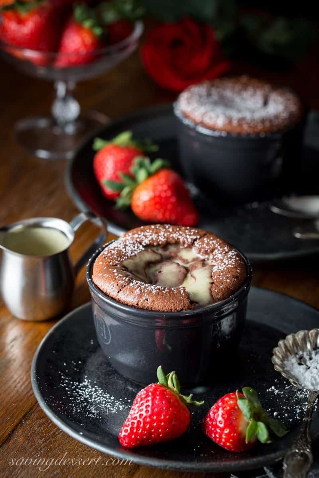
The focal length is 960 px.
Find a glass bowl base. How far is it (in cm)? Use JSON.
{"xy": [56, 134], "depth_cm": 85.4}
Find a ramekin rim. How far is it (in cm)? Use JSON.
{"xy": [166, 313], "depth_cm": 48.7}
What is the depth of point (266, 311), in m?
0.570
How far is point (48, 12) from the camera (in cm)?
78.2
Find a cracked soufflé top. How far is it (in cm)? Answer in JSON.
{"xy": [169, 268], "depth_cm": 52.8}
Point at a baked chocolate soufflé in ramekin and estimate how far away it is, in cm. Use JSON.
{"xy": [168, 300], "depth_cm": 49.4}
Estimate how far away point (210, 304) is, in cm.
49.9
